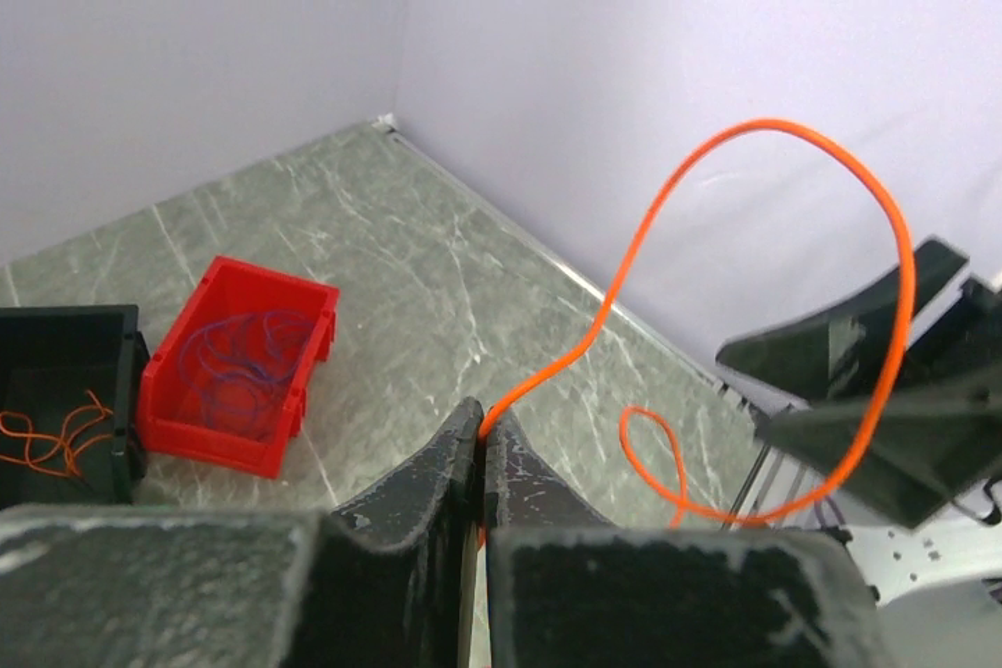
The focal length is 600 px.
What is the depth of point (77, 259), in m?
0.608
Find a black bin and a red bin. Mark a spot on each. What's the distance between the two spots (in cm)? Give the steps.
Black bin: at (41, 323), depth ≈ 48.8 cm
Red bin: at (223, 443), depth ≈ 49.8 cm
Gap across the image ≈ 17.7 cm
Depth gap = 49.8 - 48.8 = 1.0 cm
Straight-line distance = √(gap across the image² + depth gap²) = √(17.7² + 1.0²) = 17.7 cm
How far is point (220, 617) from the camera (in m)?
0.031
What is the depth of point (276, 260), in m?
0.681
